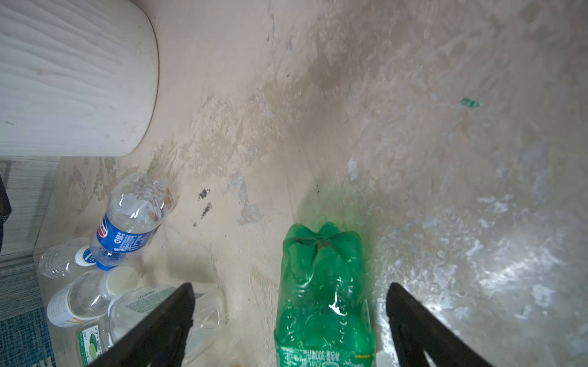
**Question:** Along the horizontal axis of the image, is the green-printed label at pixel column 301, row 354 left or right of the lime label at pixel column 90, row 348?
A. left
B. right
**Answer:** B

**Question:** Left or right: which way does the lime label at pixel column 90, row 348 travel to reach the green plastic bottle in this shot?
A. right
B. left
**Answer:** A

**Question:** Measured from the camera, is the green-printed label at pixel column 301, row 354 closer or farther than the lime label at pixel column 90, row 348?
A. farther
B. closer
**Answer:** B

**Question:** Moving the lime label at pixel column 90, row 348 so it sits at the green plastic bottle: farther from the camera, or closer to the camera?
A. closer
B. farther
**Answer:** A

